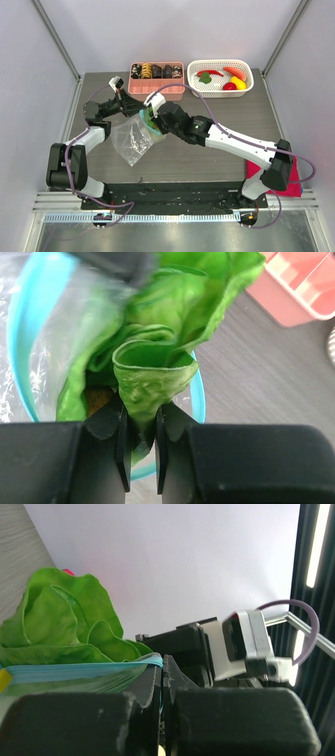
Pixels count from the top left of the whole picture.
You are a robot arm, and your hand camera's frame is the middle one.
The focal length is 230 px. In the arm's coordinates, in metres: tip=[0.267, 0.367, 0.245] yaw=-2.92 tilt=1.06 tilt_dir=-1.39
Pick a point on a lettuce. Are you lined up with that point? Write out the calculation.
Lettuce: pixel (189, 296)
Spot straight below the gripper: (144, 389)
Gap right in the picture ≈ 0.021 m
Gap up in the picture ≈ 0.047 m
Picture right, in the arm's axes = (cos(yaw), sin(yaw)) = (cos(-2.92), sin(-2.92)) = (-0.976, -0.220)
Picture up, in the arm's axes = (-sin(yaw), cos(yaw)) = (0.220, -0.976)
Move = gap right × picture right + gap up × picture up = 0.021 × (-0.976, -0.220) + 0.047 × (0.220, -0.976) = (-0.010, -0.050) m
New position = tip + move = (0.267, 0.367) + (-0.010, -0.050) = (0.257, 0.317) m
Distance to move = √((-0.010)² + (-0.050)²) = 0.051 m
Lined up (within 0.02 m)? 0.051 ≥ 0.02, so no
